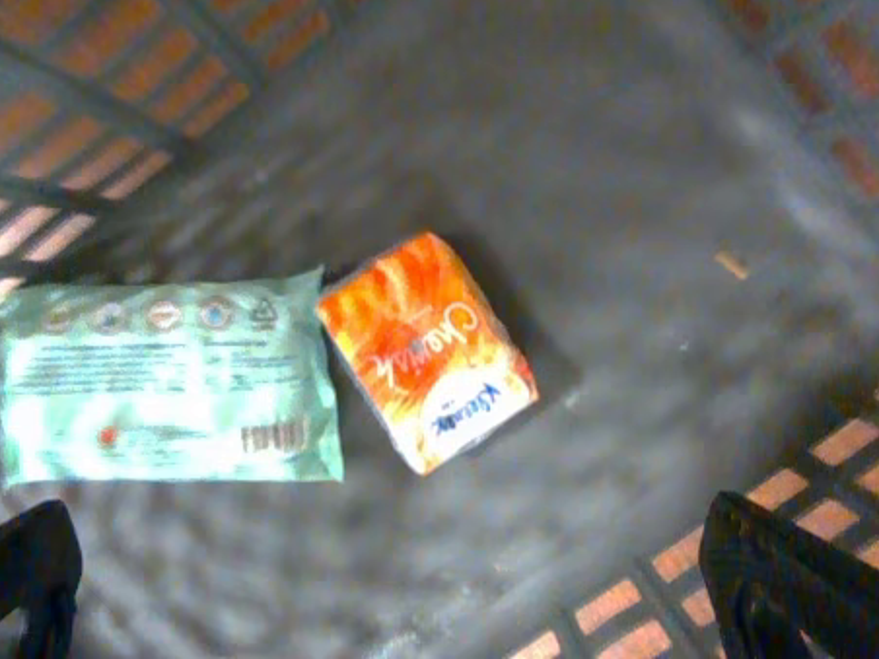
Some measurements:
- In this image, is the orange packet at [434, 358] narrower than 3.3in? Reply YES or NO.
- YES
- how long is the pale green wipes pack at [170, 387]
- That's around 11.3cm.
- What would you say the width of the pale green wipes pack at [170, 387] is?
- It's about 6.9cm across.
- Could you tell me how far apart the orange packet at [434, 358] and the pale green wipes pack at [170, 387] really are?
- Approximately 9.4cm.
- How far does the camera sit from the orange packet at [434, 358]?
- The depth is 22.4cm.
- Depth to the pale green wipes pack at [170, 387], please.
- That's 22.3cm.
